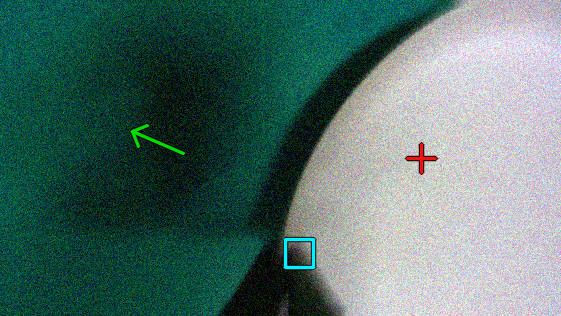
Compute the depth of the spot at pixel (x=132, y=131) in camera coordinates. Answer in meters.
approx. 0.096 m
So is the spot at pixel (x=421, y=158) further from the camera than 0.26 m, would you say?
no
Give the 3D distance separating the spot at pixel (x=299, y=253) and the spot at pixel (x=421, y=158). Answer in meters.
approx. 0.064 m
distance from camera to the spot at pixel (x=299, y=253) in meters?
approx. 0.086 m
